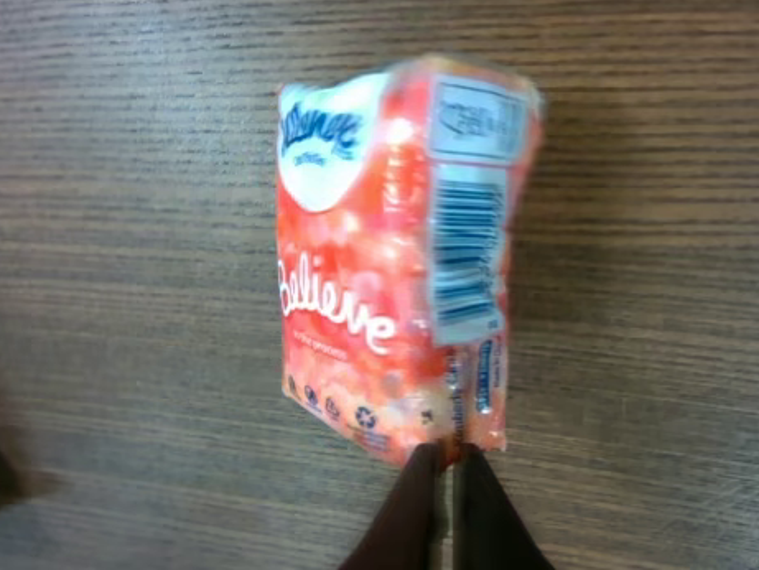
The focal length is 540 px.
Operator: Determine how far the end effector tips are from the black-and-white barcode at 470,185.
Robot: 50 mm
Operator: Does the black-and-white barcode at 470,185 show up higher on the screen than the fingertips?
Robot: yes
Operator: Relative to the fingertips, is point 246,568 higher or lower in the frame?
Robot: lower
